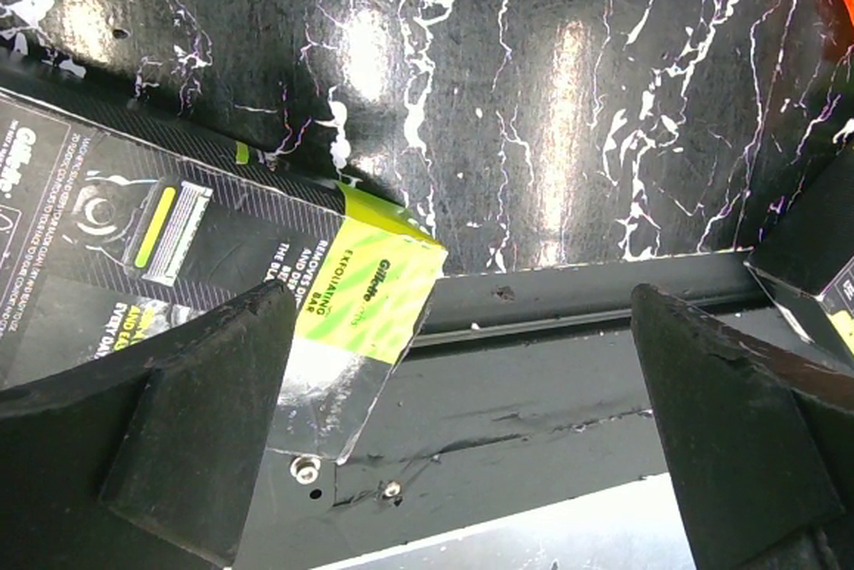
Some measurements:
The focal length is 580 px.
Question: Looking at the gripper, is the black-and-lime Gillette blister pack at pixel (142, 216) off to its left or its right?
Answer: Left

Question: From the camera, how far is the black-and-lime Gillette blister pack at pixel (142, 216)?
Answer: About 0.176 m

